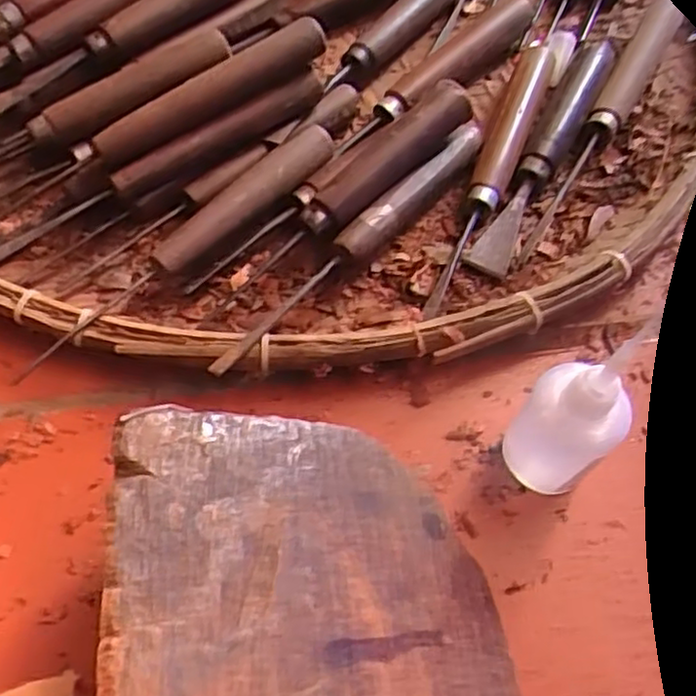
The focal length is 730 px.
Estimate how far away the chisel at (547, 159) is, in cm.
37.6
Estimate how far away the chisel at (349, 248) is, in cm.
34.0
